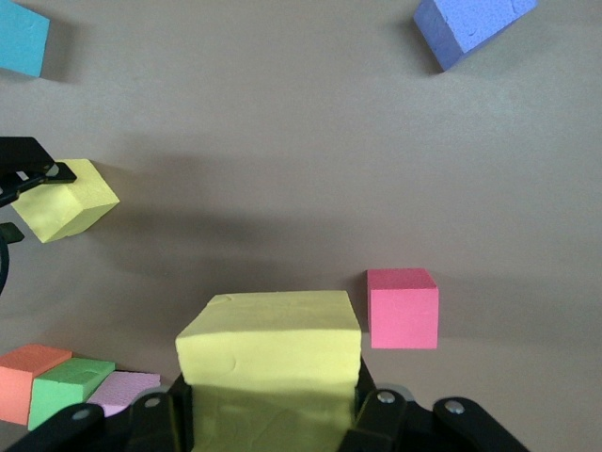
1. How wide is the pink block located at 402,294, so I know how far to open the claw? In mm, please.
62 mm
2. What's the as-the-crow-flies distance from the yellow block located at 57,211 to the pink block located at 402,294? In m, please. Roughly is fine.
0.34 m
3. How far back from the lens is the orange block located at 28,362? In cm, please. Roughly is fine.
42 cm
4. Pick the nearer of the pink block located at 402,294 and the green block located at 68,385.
the pink block
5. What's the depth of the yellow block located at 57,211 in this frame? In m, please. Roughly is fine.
0.35 m
